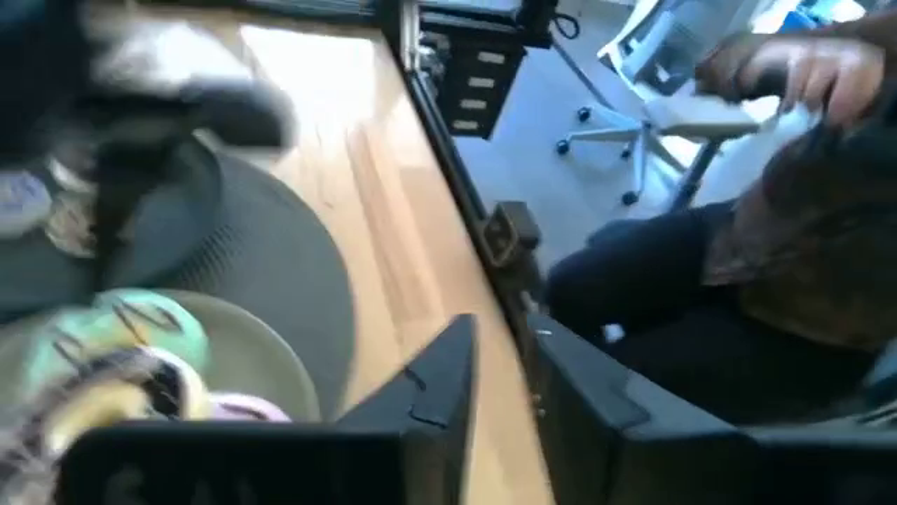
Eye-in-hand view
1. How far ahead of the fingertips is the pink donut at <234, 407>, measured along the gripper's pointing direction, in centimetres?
10.7
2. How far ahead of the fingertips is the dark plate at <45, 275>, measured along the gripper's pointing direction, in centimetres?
16.9
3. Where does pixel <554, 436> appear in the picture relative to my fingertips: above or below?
below
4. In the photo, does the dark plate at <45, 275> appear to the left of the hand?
yes
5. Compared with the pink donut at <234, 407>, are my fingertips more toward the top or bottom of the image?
top
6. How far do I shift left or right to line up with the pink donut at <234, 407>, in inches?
left 5.1
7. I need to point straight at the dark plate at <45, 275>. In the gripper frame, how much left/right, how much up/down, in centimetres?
left 27.1 / down 5.4
